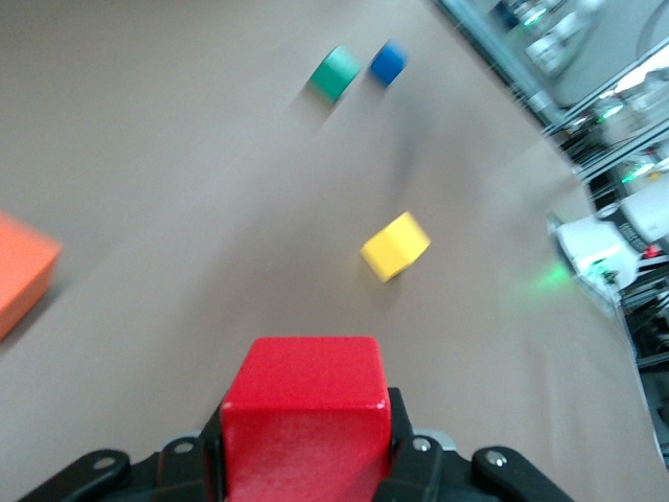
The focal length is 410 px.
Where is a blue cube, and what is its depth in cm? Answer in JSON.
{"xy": [389, 62], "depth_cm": 73.8}
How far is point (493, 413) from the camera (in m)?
0.480
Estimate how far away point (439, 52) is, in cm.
113.0
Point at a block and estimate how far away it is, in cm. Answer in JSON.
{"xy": [305, 407], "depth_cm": 11.6}
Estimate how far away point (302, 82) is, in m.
0.589
